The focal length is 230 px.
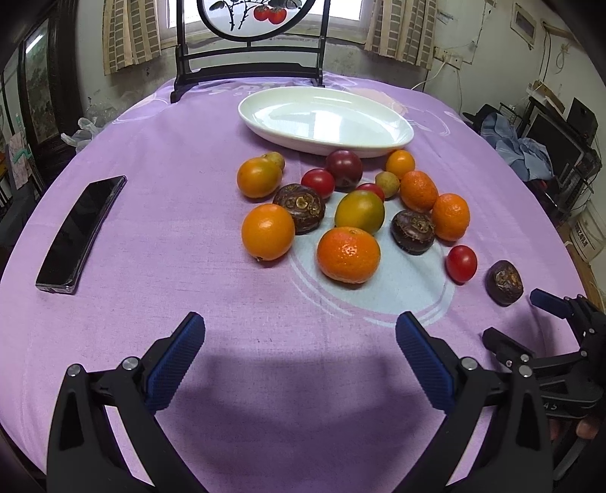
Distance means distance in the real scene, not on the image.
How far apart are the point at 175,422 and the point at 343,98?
19.48 inches

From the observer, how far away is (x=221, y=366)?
0.399 feet

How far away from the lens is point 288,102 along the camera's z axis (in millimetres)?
351

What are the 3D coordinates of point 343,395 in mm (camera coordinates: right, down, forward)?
(26, 85, 115)

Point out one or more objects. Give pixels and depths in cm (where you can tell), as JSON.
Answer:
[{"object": "white oval plate", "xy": [326, 120], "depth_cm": 32.6}, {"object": "dark wooden screen stand", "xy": [248, 70], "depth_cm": 43.3}, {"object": "green-yellow fruit", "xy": [360, 211], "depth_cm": 16.7}, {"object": "black phone", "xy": [81, 233]}]

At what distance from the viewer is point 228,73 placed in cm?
43.0

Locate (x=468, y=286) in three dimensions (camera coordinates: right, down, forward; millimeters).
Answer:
(152, 33, 168)

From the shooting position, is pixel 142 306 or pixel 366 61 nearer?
pixel 142 306

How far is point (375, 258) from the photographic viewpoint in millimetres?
150

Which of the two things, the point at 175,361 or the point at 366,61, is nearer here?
the point at 175,361

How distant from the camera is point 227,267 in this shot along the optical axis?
163 mm

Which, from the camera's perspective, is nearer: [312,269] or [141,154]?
[312,269]

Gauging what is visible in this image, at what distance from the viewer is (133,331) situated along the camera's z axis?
0.125 meters

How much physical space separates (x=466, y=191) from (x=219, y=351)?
13.53 inches

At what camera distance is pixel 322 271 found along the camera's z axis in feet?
0.547

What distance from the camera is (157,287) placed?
0.148m

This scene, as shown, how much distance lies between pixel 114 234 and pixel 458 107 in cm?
162.0
